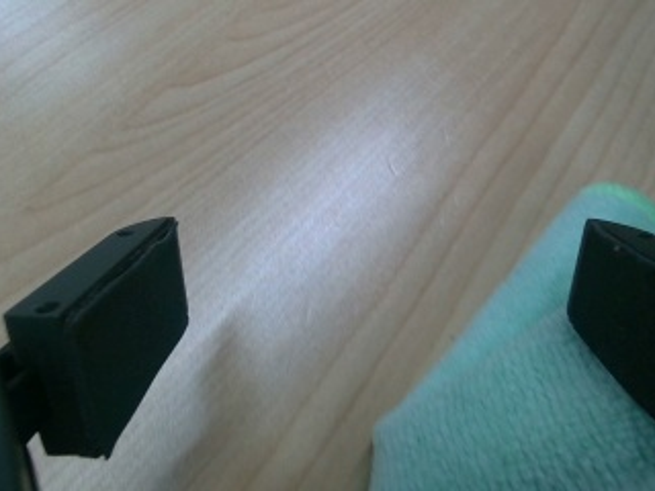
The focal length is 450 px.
Q: The point at (x=598, y=207) is how far from the camera? (Unit: centimetres) No need to be exact.
A: 14 cm
Q: What's nearer the camera in this picture, the point at (x=134, y=240) or the point at (x=189, y=299)?
A: the point at (x=134, y=240)
Q: the point at (x=492, y=113) vs the point at (x=396, y=447), which is further away
A: the point at (x=492, y=113)
Q: So how far away from us is the point at (x=504, y=117) in this picture? (Unit: centimetres) No need to be exact.
A: 17 cm
Q: Say whether the point at (x=31, y=48) is located less than 40 cm from the camera that shot this.
A: yes
